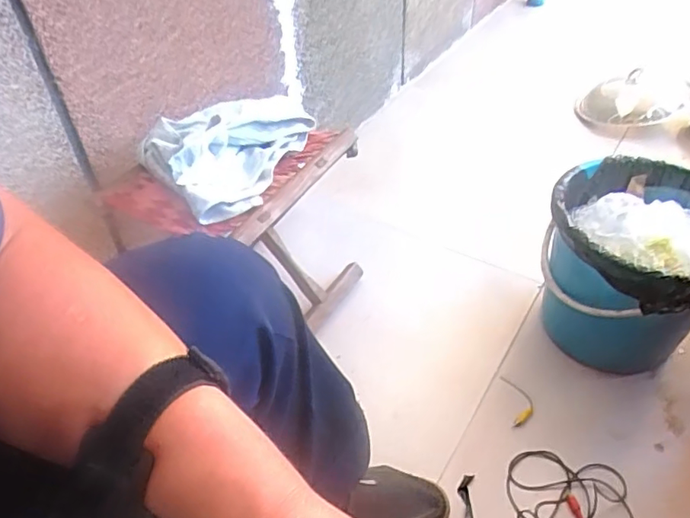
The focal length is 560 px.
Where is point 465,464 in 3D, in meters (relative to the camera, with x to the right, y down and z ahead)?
(0.168, 0.285, 0.768)

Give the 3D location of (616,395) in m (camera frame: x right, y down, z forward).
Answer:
(0.408, 0.206, 0.830)

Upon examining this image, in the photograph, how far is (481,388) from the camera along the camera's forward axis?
2.817ft

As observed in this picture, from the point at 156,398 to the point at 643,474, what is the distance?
0.723 metres

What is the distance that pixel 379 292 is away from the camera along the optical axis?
1.004 m

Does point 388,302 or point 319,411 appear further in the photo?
point 388,302

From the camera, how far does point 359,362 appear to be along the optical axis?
0.916 metres

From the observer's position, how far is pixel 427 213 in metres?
1.863

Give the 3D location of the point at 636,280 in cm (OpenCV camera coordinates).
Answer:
(36.2, 2.7, 69.2)

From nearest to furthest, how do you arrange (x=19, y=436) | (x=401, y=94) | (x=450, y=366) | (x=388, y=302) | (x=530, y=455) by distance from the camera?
(x=19, y=436) < (x=530, y=455) < (x=450, y=366) < (x=388, y=302) < (x=401, y=94)

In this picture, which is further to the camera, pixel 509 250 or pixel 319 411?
pixel 509 250

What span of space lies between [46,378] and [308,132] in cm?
63.7

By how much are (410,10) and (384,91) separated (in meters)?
0.218

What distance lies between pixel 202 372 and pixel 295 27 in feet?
3.311

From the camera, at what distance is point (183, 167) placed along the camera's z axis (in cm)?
68.8

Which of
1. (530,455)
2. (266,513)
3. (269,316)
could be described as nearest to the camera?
(266,513)

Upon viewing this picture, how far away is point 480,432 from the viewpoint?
2.651 feet

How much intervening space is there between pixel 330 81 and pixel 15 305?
1053 millimetres

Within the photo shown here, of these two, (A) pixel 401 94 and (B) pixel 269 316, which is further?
(A) pixel 401 94

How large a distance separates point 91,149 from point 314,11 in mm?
588

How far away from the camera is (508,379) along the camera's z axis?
2.827ft

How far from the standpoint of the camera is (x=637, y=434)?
0.777m

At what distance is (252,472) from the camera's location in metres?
0.235
